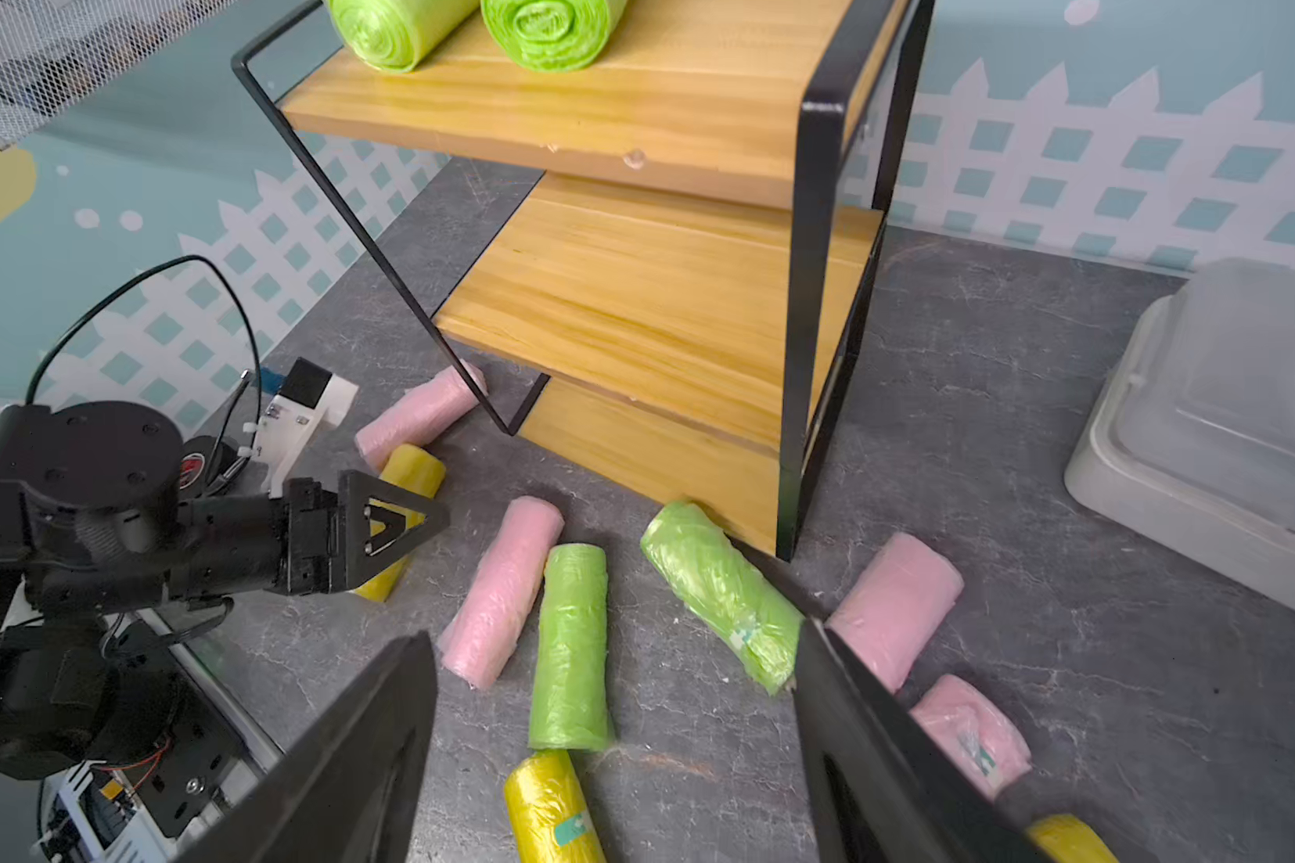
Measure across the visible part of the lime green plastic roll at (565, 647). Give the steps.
Actual size: about 5.0 cm
Opposite edges: (539, 647), (606, 647)
Size in pixels = 606 - 539 = 67 px
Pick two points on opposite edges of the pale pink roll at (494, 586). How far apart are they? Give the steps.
Actual size: about 5.1 cm
Opposite edges: (475, 576), (531, 605)
Size in pixels = sqrt((531 - 475)^2 + (605 - 576)^2) = 63 px
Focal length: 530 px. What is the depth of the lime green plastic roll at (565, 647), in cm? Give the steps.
Distance from the camera = focal length * actual size / size in pixels = 530 * 5.0 / 67 = 39.6 cm
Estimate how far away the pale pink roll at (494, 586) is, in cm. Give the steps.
Distance from the camera = focal length * actual size / size in pixels = 530 * 5.1 / 63 = 42.9 cm
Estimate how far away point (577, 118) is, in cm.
20.7
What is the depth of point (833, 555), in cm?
43.0
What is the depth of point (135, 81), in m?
0.57
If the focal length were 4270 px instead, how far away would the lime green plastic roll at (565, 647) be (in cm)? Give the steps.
Distance from the camera = focal length * actual size / size in pixels = 4270 * 5.0 / 67 = 318.7 cm
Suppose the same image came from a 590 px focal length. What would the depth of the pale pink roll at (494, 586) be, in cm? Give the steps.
Distance from the camera = focal length * actual size / size in pixels = 590 * 5.1 / 63 = 47.8 cm
